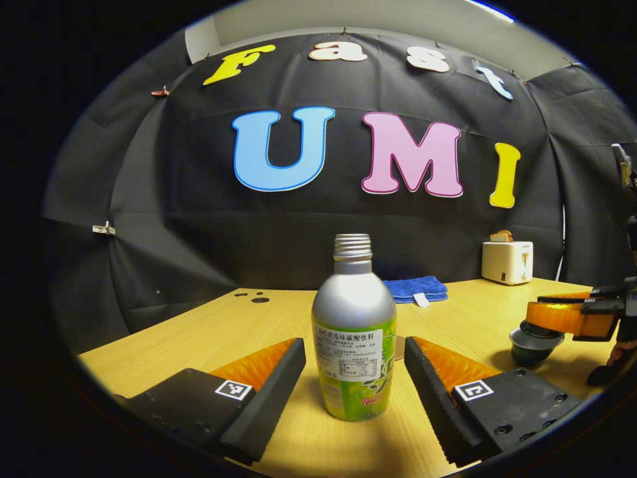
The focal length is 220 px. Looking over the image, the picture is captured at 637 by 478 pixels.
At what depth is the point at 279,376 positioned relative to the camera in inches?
3.67

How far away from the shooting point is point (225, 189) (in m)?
0.60

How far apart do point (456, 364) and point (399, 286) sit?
0.55 metres

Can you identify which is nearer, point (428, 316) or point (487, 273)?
point (428, 316)

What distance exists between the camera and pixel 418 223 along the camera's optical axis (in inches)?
24.37

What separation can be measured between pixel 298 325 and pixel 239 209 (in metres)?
0.42

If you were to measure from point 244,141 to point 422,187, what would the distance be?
1.908ft

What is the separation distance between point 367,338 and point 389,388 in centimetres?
7.6

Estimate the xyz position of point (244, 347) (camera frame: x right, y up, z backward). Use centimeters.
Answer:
(-13.5, -20.5, -30.3)

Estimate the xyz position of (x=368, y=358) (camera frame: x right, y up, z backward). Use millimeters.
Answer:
(29, -87, -113)

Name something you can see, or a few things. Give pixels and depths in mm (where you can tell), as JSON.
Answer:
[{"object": "teacup", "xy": [531, 353]}, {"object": "water bottle", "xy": [353, 338]}, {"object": "table", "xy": [250, 332], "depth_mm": 371}]

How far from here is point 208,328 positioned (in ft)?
1.21

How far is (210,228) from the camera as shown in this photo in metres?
0.63

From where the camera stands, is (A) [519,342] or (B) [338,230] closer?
(A) [519,342]

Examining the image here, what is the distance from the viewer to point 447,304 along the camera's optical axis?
0.45 metres

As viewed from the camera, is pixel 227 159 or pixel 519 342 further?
pixel 227 159

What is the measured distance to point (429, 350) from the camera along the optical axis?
0.346 ft

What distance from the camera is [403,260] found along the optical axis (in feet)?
2.13
